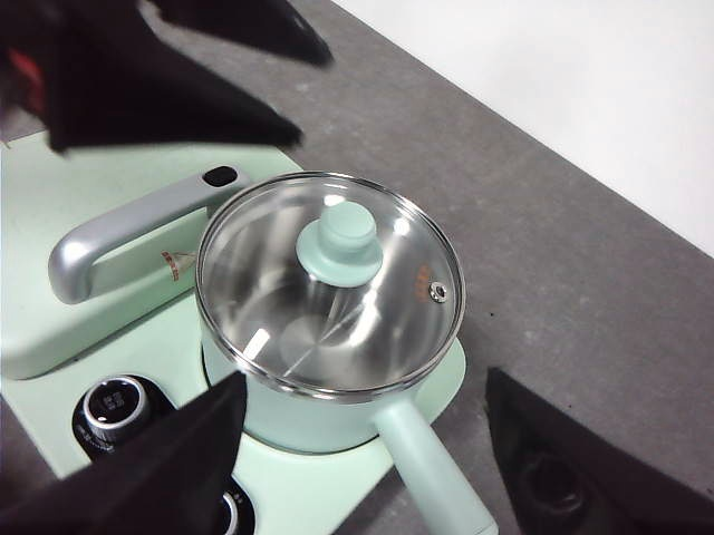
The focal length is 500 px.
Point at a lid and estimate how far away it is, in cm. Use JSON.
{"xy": [330, 281], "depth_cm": 26.9}
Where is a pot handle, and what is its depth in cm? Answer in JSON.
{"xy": [452, 509], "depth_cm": 24.7}
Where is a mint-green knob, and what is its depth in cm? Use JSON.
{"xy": [338, 247], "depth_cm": 26.0}
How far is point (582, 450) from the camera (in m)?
0.083
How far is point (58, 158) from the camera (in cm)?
37.6
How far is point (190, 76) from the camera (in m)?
0.141
